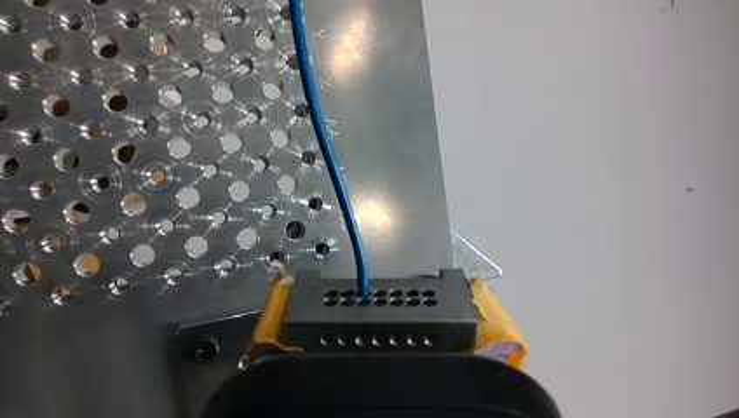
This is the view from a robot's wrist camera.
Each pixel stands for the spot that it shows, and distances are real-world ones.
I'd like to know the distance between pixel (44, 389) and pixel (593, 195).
27.7 centimeters.

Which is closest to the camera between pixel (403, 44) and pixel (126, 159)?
Pixel (126, 159).

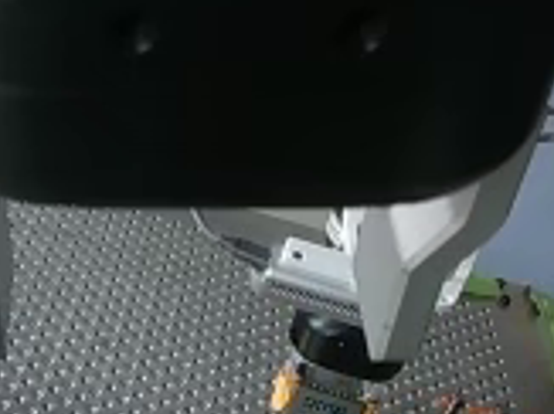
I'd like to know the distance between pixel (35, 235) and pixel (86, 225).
5.6 centimeters.

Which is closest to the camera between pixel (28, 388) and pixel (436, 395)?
Pixel (28, 388).

